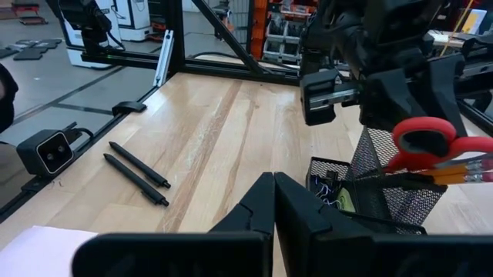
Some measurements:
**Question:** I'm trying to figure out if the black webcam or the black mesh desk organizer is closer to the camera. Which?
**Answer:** Looks like the black mesh desk organizer.

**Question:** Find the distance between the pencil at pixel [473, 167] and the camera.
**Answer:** Estimated at 17.7 centimetres.

